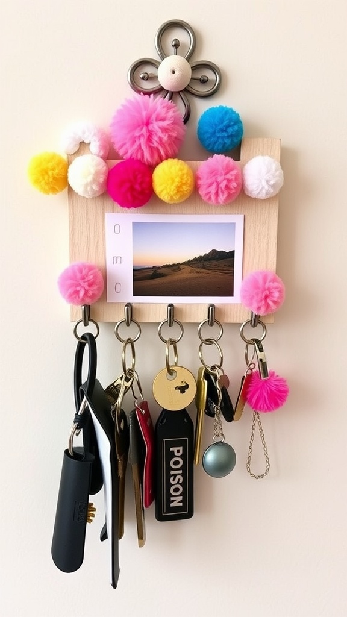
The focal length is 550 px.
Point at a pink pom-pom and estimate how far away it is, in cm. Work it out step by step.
Position in the image: (147, 129)
Edges: (110, 126), (184, 132)
Apparent span = √((184 − 110)² + (132 − 126)²) = 74 px
True span ≈ 6.1 cm
Depth = focal length × true span ÷ apparent span = 550 × 6.1 ÷ 74 = 45.3 cm
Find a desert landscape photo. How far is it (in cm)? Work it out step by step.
Position in the image: (190, 262)
Edges: (134, 261), (234, 258)
Apparent span = √((234 − 134)² + (261 − 258)²) = 100 px
True span ≈ 8.8 cm
Depth = focal length × true span ÷ apparent span = 550 × 8.8 ÷ 100 = 48.4 cm
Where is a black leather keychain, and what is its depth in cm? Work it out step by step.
Position in the image: (77, 473)
Edges: (68, 571), (90, 334)
Apparent span = √((90 − 68)² + (571 − 334)²) = 238 px
True span ≈ 20.4 cm
Depth = focal length × true span ÷ apparent span = 550 × 20.4 ÷ 238 = 47.1 cm
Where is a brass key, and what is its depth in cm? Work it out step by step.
Position in the image: (137, 474)
Edges: (132, 410), (141, 546)
Apparent span = √((141 − 132)² + (546 − 410)²) = 136 px
True span ≈ 12.0 cm
Depth = focal length × true span ÷ apparent span = 550 × 12.0 ÷ 136 = 48.5 cm
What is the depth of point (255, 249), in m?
0.481
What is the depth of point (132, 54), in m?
0.471
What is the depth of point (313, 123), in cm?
48.4
